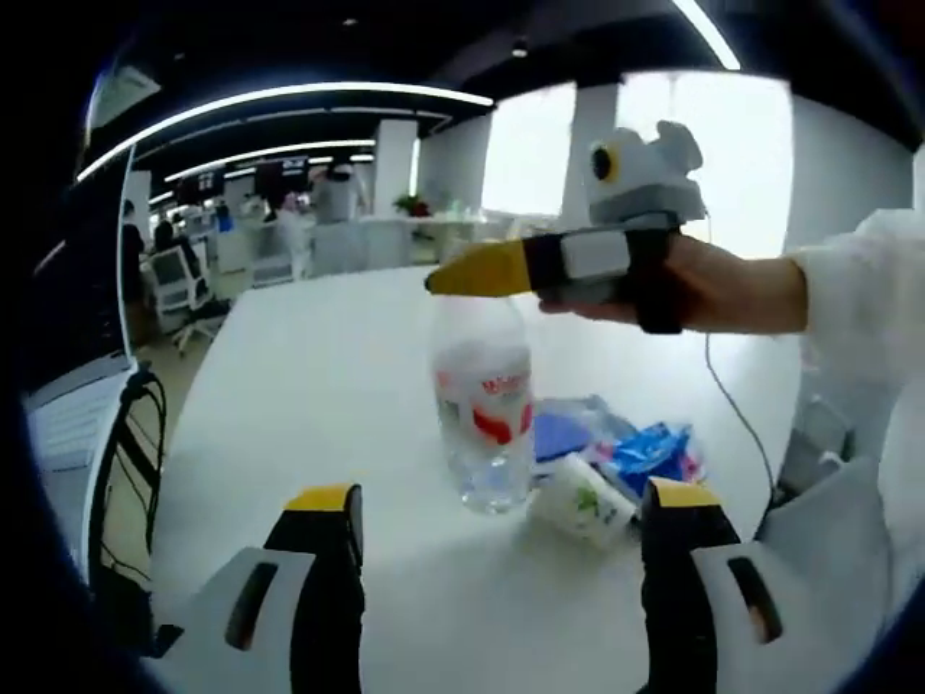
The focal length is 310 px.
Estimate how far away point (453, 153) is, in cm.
457.2
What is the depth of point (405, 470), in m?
0.307
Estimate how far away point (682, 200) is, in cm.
14.3
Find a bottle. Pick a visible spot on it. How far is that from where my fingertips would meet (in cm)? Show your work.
Where the fingertips would meet: pixel (485, 474), depth ~ 12.4 cm
Bottle: pixel (480, 362), depth ~ 15.3 cm
Ahead = object depth - fingertip depth = 15.3 - 12.4 = 2.9 cm
Right of the fingertips ~ -0.3 cm
Down from the fingertips ~ -4.7 cm
Straight-line distance = sqrt(ahead**2 + right**2 + down**2) = sqrt(2.9**2 + (-0.3)**2 + (-4.7)**2) = 5.5 cm
